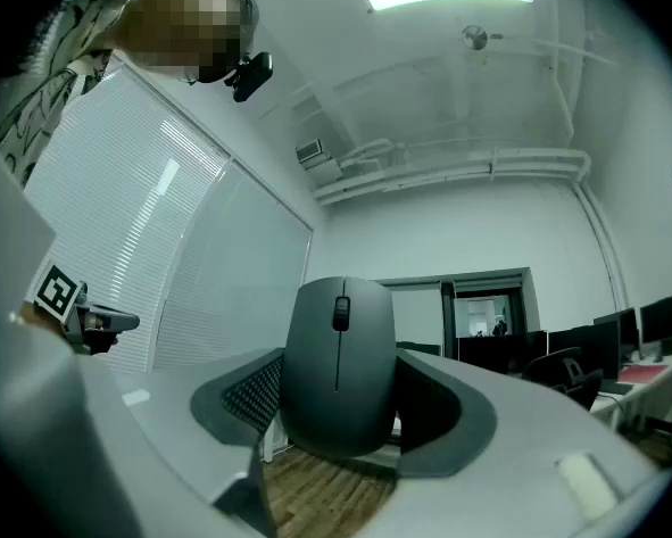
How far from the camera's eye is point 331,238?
2.22m

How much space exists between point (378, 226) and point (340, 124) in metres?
1.39

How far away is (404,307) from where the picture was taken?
161.4 cm

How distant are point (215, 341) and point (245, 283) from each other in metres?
0.47

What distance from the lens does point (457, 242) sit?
1.42m

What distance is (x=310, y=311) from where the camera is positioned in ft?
0.34

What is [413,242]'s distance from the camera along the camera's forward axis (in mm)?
1650

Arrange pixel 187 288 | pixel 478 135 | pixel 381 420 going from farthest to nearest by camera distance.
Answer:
pixel 478 135
pixel 187 288
pixel 381 420

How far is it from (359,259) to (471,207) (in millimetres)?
1342

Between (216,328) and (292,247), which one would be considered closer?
(216,328)

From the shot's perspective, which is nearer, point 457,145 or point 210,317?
point 210,317

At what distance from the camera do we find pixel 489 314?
130.3cm

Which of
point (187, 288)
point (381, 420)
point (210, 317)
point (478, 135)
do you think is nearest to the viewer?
point (381, 420)

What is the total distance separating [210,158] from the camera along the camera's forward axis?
3.158 ft

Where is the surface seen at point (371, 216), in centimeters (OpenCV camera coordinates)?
(43.3, -64.8, 204.5)

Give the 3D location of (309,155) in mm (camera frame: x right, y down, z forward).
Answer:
(-306, -1308, 1759)

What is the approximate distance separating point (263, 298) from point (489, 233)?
2153 mm

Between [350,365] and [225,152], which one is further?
[225,152]

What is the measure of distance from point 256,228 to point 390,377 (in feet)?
4.93

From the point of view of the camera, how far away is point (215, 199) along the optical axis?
103.4 centimetres

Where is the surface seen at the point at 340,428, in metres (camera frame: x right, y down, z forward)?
(0.002, 0.085, 0.072)

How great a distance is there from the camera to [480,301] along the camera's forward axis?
137.3 centimetres

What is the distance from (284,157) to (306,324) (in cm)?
204.3
